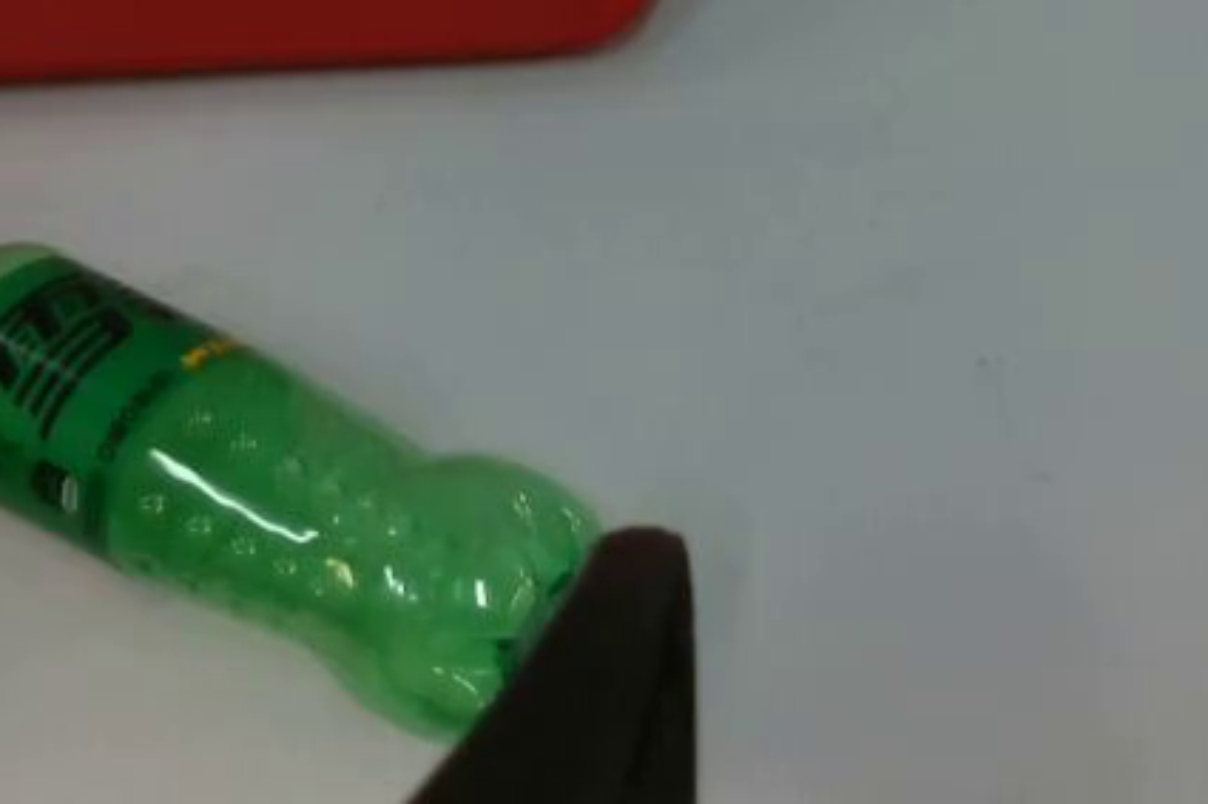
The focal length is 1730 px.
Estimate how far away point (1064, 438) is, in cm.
44.6
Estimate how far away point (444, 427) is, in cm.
45.3
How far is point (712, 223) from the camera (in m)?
0.494
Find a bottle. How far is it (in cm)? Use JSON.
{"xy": [21, 376], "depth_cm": 39.7}
